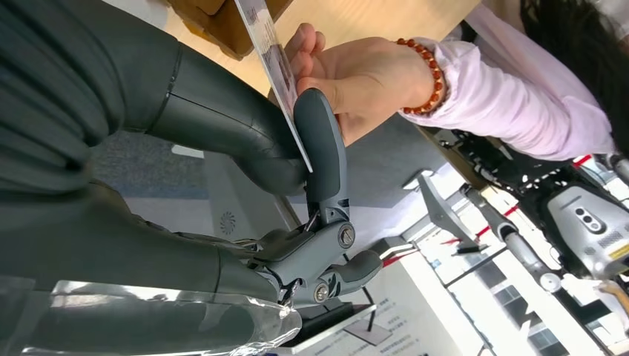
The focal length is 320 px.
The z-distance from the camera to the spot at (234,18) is 25.9 cm.
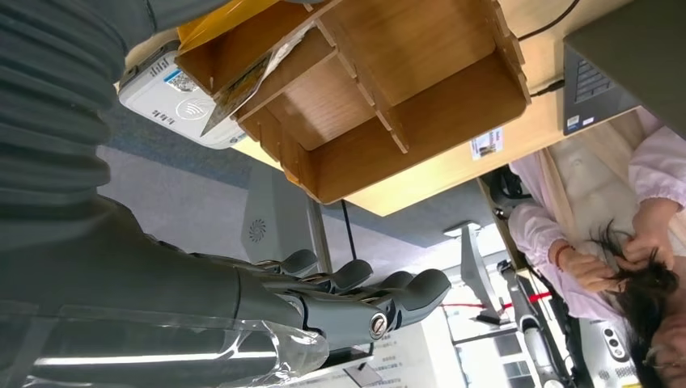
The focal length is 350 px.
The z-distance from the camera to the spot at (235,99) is 22.0 cm.
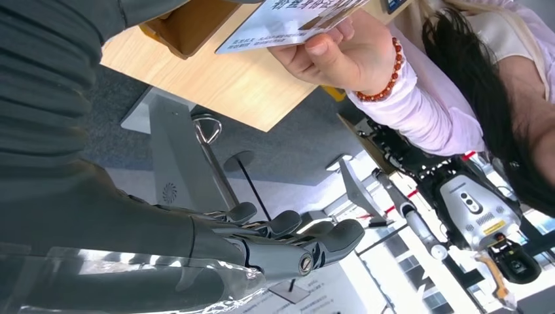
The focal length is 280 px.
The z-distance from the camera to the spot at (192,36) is 27.2 cm.
